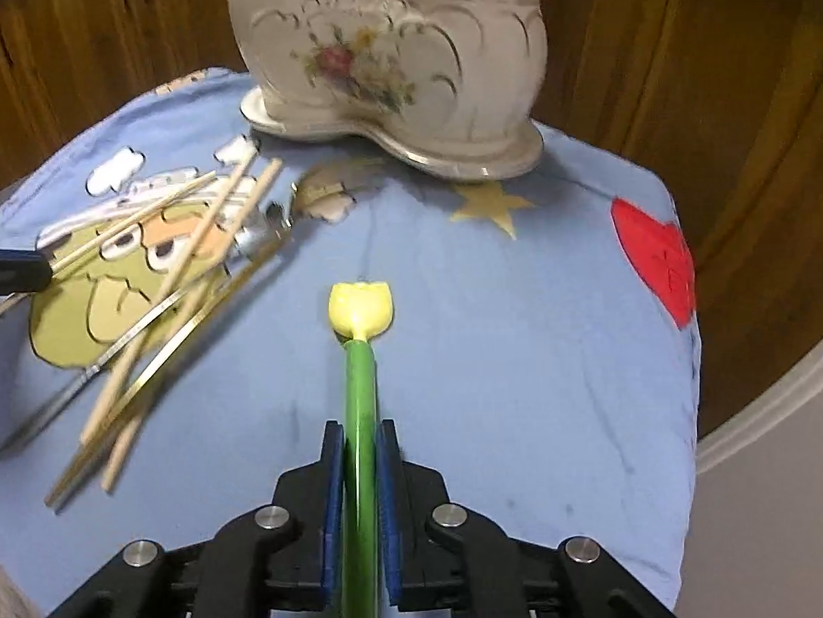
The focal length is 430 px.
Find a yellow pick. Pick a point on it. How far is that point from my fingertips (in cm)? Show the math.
Where the fingertips would meet: pixel (359, 450), depth ≈ 12.9 cm
Yellow pick: pixel (359, 305), depth ≈ 16.0 cm
Forward = object depth − fingertip depth = 16.0 − 12.9 = 3.1 cm
Right of the fingertips ≈ 0.0 cm
Down from the fingertips ≈ -4.7 cm
Distance = √(forward² + right² + down²) = √(3.1² + 0.0² + (-4.7)²) = 5.6 cm
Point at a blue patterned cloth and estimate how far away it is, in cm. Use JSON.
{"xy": [539, 376], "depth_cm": 14.8}
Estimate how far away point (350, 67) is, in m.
0.179
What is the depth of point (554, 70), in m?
0.358
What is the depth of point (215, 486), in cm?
12.8
